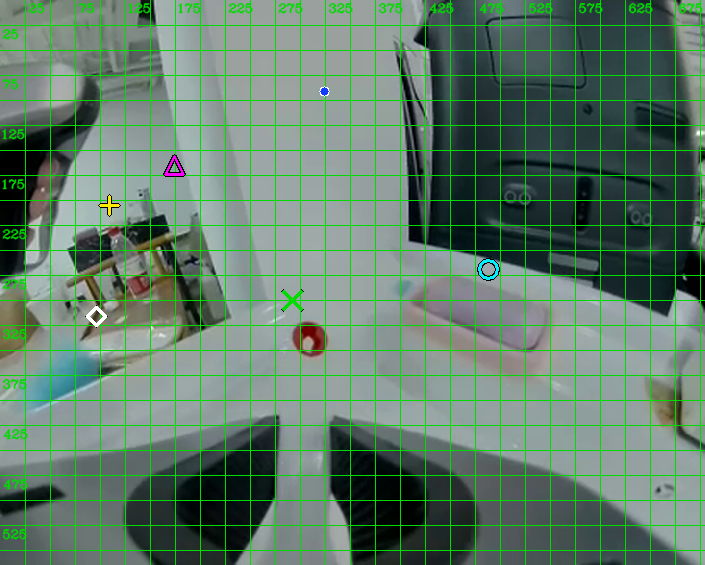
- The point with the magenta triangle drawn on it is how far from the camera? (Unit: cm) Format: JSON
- {"value_cm": 271.5}
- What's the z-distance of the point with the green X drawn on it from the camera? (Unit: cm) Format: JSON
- {"value_cm": 25.5}
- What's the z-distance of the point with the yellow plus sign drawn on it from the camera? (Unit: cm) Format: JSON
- {"value_cm": 231.6}
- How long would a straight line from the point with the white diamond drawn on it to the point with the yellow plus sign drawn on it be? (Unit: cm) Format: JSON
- {"value_cm": 311.1}
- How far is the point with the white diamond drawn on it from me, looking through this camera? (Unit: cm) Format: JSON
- {"value_cm": 54.2}
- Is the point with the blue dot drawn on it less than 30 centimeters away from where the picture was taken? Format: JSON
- {"value": true}
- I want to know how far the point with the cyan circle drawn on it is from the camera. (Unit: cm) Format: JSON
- {"value_cm": 24.4}
